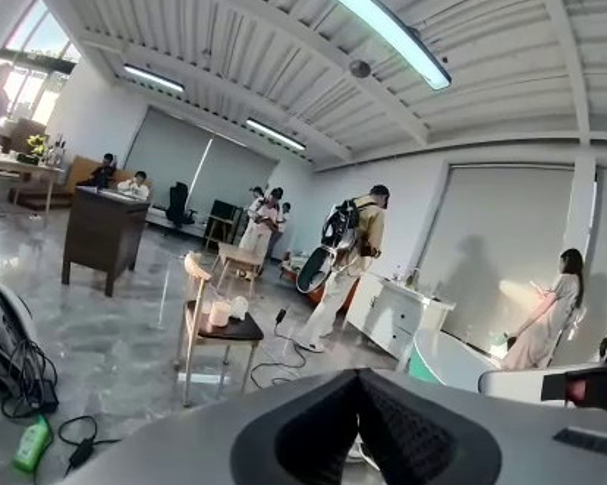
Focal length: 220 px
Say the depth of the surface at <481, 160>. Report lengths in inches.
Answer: 83.2 inches.
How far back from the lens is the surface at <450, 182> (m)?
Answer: 2.509 meters.
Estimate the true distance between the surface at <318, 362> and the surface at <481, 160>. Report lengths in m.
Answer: 2.940 meters.
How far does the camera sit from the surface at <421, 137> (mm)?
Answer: 2576 millimeters.
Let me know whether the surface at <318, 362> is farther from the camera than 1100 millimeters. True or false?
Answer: True.
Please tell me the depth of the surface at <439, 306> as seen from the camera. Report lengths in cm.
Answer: 173.1 centimeters.
